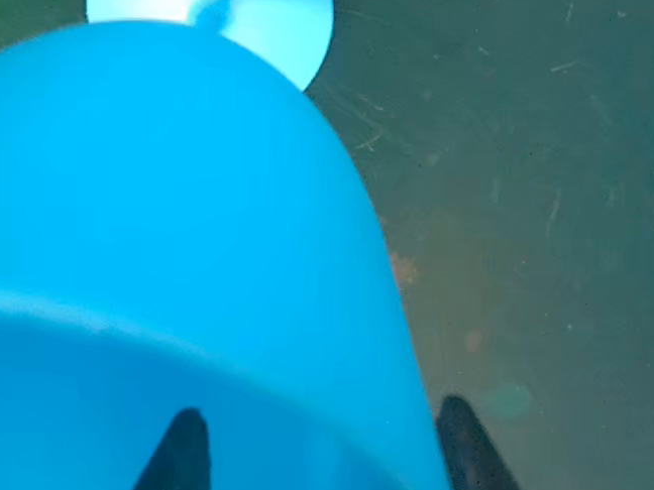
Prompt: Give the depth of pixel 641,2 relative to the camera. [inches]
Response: 9.3 inches

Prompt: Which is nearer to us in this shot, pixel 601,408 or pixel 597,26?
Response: Pixel 597,26

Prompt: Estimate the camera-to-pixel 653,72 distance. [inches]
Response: 9.7 inches

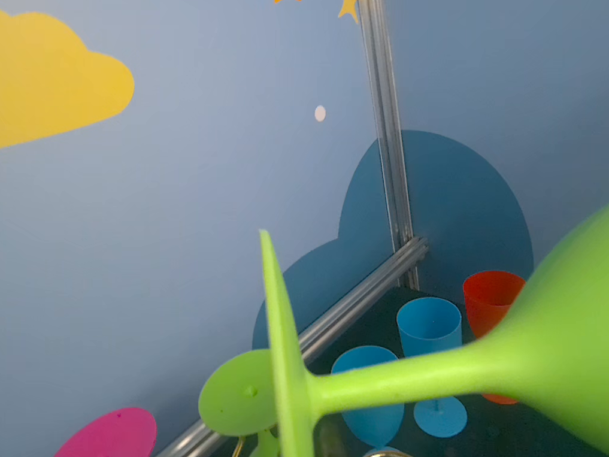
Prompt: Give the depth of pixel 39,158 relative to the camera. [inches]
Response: 16.5 inches

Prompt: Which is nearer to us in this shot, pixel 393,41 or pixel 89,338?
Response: Pixel 89,338

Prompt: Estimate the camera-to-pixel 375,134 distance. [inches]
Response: 31.6 inches

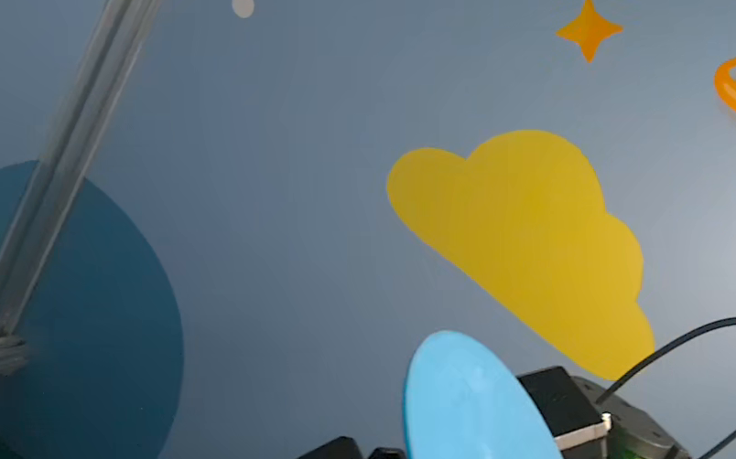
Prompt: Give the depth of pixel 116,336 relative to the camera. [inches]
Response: 31.8 inches

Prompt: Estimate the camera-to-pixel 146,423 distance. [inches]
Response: 31.6 inches

